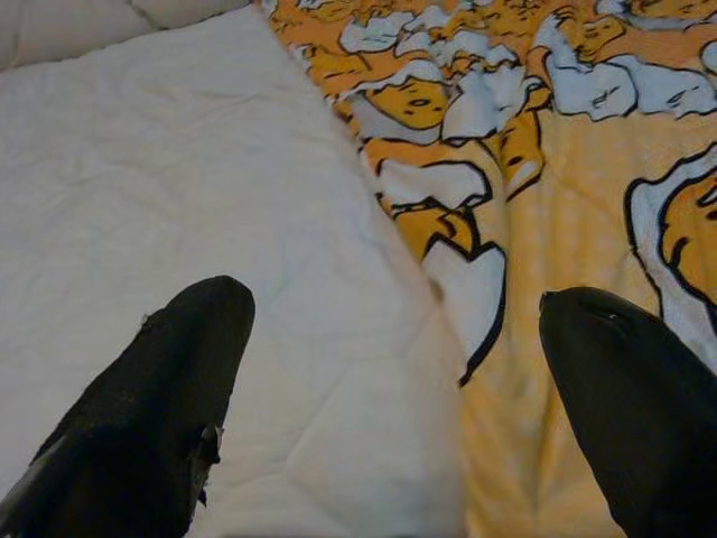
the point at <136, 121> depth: 67.7 cm
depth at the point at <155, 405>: 6.1 cm
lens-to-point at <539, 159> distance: 40.2 cm
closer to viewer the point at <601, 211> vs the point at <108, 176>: the point at <601, 211>
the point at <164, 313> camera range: 8.3 cm
